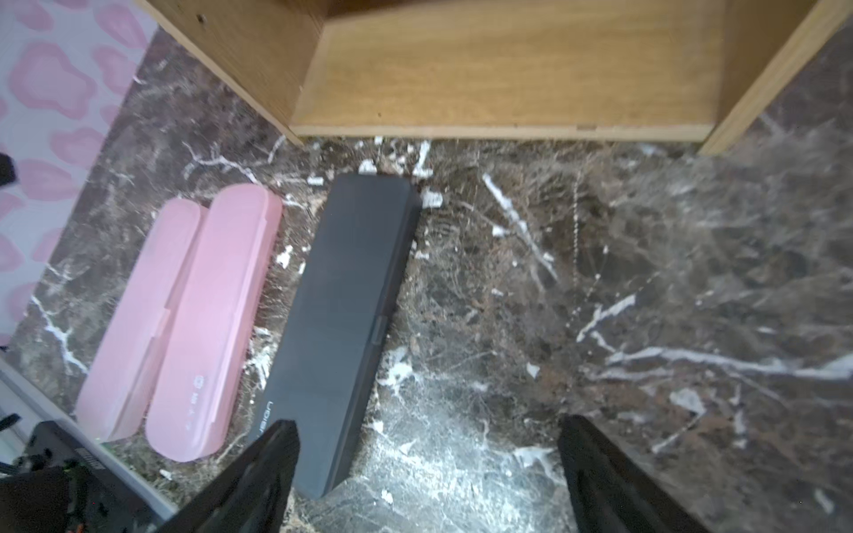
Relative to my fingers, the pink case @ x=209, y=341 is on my left.
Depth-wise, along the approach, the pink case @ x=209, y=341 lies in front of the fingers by 129 millimetres.
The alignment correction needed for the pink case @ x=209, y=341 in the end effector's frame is 176 millimetres to the left and 71 millimetres down.
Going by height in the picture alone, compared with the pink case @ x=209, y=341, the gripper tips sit lower.
